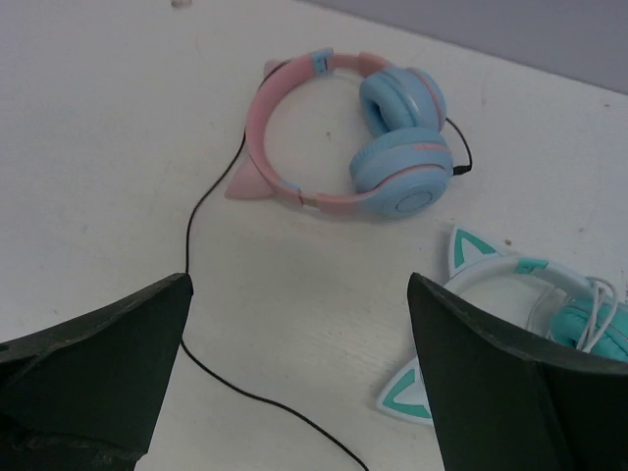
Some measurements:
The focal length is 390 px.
> Please state which is smaller in reality, the ear cup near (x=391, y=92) or the headphones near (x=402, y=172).
the ear cup
> With the cat ear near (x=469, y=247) as the goal, is the required motion of the pink headband to the left or to the right in the image?
right
> For the pink headband, the stationary target, which direction must the headphones be moved horizontally in the image?
left
> What 3D move in camera directions (left/right, up/down, forward/back) takes the pink headband near (x=256, y=179) to the position of the ear cup near (x=391, y=92)? Report lengths in cm.
right by 12.2 centimeters, up by 7.0 centimeters, back by 3.4 centimeters
> Should the cat ear go down or up in the frame in order to reach the headphones?
up
